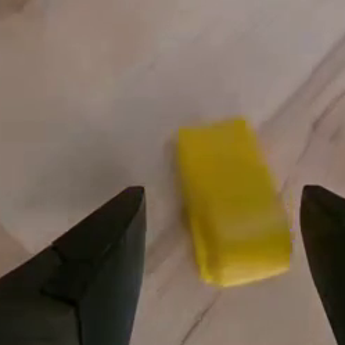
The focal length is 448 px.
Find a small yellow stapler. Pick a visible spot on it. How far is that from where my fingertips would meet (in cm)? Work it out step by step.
Where the fingertips would meet: at (232, 201), depth ~ 10.9 cm
Small yellow stapler: at (230, 205), depth ~ 10.5 cm
Ahead = object depth - fingertip depth = 10.5 - 10.9 = -0.4 cm
Right of the fingertips ~ -0.1 cm
Down from the fingertips ~ 0.0 cm
Total distance = sqrt(ahead**2 + right**2 + down**2) = sqrt((-0.4)**2 + (-0.1)**2 + 0.0**2) = 0.4 cm
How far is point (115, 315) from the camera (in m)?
0.077
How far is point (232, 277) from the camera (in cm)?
10.3
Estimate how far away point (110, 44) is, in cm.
12.7
